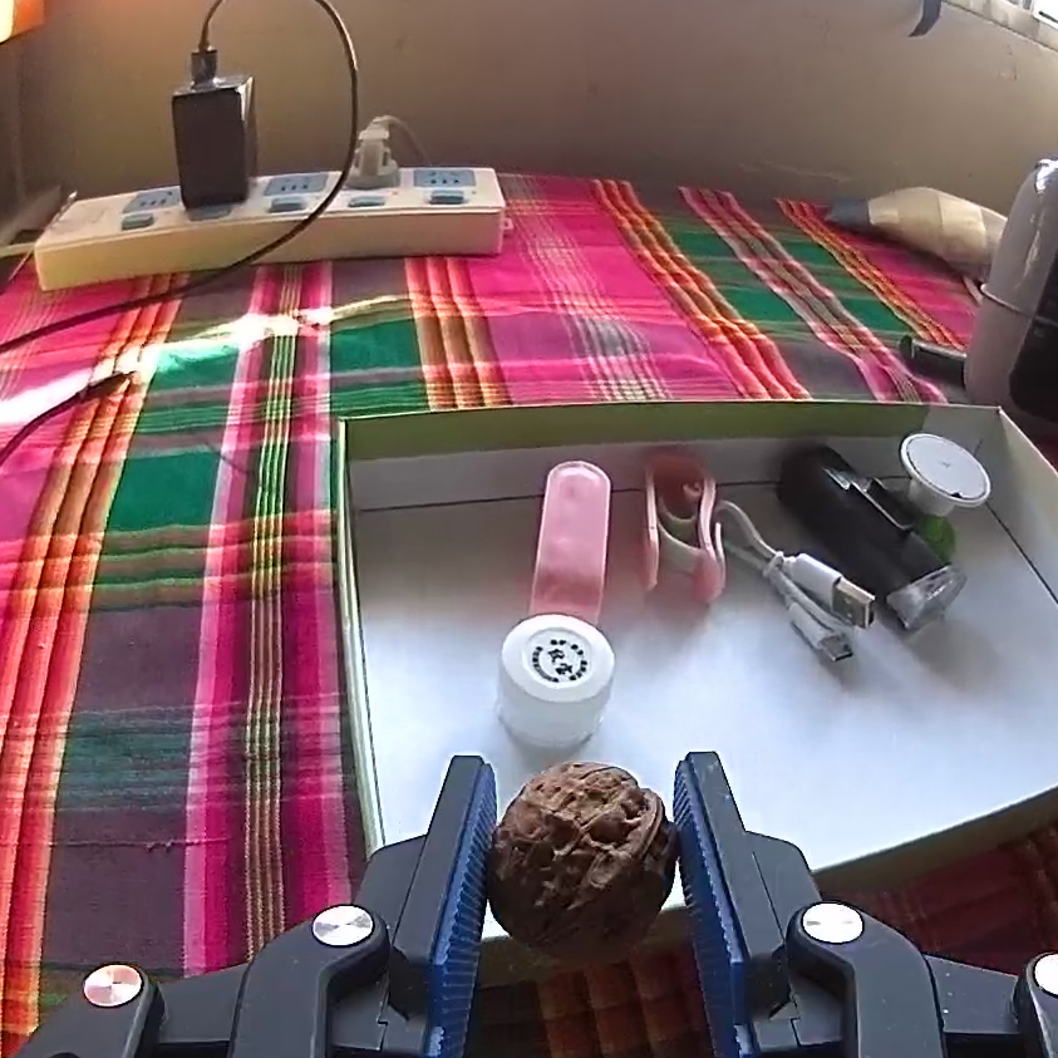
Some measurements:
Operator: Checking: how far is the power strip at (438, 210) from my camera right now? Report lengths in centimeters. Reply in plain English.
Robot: The camera sees the power strip at (438, 210) at a depth of 34.7 cm.
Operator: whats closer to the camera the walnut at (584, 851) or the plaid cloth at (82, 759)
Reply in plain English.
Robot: Between the walnut at (584, 851) and the plaid cloth at (82, 759), the one closer to the camera is the walnut.
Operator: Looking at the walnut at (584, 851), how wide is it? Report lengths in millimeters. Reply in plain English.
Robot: From the image, the width of the walnut at (584, 851) is estimated at 26 mm.
